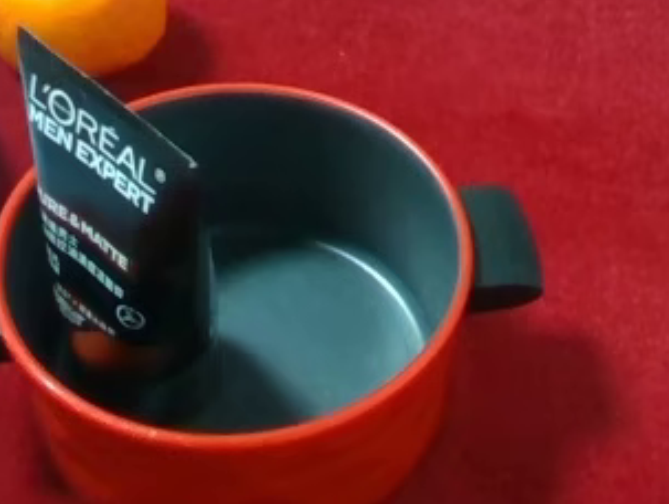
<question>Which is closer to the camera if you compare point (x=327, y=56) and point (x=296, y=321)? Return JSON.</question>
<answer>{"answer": "point (x=296, y=321)"}</answer>
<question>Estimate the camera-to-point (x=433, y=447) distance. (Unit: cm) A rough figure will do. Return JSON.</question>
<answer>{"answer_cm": 44}</answer>
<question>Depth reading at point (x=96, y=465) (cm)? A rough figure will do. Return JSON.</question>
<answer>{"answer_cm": 40}</answer>
